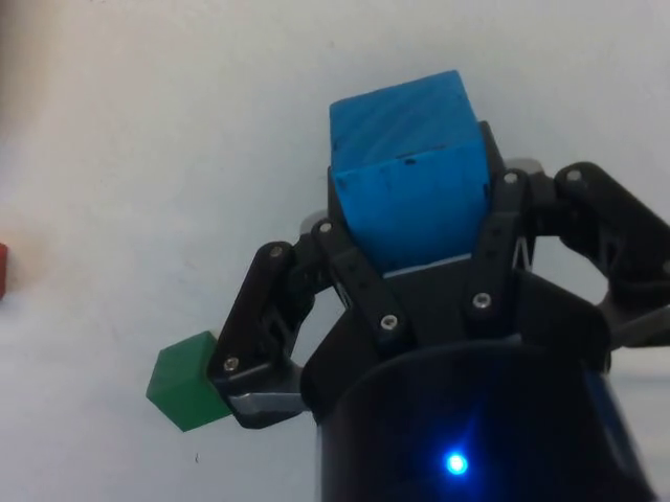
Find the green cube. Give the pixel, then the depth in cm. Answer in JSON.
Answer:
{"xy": [186, 388], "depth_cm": 48.2}

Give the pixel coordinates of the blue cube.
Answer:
(409, 186)

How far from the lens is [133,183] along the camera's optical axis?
0.434 metres

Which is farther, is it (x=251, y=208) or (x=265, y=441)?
(x=265, y=441)

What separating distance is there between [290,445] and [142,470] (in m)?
0.150

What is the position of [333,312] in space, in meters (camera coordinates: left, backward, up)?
(0.003, -0.499, -0.039)

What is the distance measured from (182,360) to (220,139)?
0.605ft

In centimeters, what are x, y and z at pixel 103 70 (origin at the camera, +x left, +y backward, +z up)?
(14.1, -38.8, 11.6)

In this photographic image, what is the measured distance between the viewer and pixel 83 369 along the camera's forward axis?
0.541m

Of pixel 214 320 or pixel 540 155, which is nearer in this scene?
pixel 540 155

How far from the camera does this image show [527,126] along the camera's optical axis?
0.406 metres

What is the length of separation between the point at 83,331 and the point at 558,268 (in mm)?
374

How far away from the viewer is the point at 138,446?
0.602 metres

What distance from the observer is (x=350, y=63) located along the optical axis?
38.4 cm

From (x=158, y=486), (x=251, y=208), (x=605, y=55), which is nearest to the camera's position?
(x=605, y=55)

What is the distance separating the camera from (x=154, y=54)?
0.382 m

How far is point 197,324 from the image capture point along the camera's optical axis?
0.510 metres

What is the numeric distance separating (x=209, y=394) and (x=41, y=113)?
0.230 m

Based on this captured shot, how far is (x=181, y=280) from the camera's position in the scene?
19.03 inches
